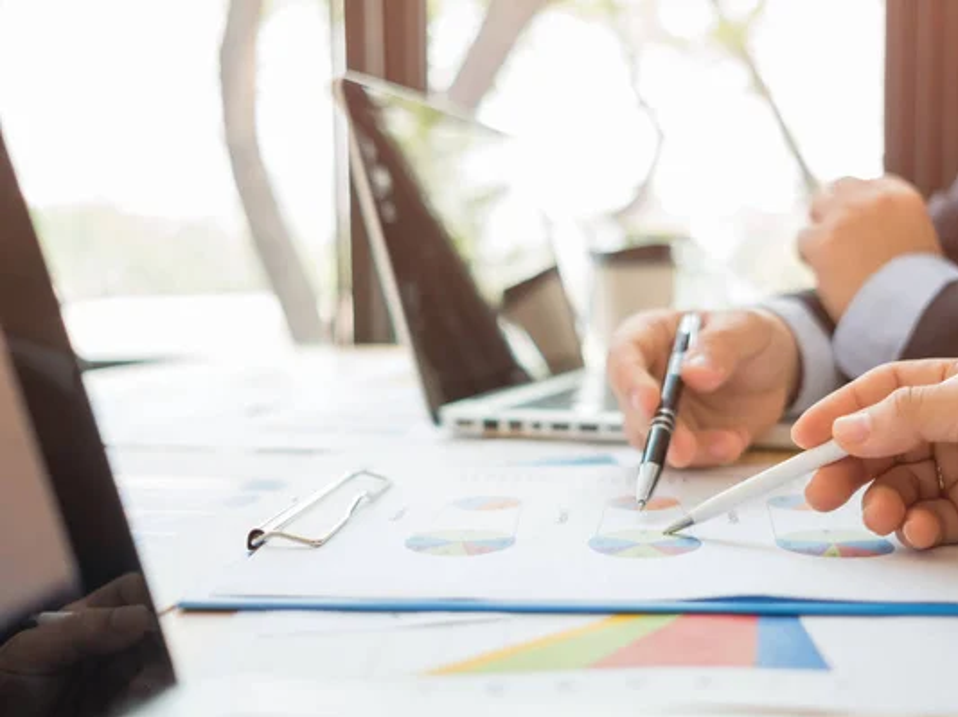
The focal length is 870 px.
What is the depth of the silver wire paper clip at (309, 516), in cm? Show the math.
Opposite edges: (250, 553), (384, 475)
True size ~ 7.4 cm
Apparent size = sqrt((384 - 250)**2 + (553 - 475)**2) = 155 px
Distance from the camera = focal length * true size / apparent size = 870 * 7.4 / 155 = 41.5 cm
